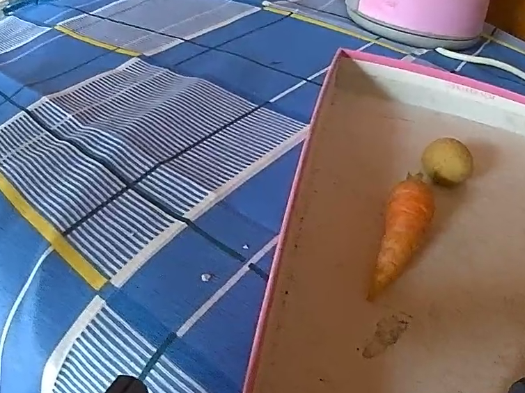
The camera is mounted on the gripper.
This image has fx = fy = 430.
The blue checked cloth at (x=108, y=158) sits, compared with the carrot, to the left in the photo.
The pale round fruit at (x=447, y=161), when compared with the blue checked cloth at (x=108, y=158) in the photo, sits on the right.
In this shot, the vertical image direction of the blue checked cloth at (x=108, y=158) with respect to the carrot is up.
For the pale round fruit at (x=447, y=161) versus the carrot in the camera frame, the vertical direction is up.
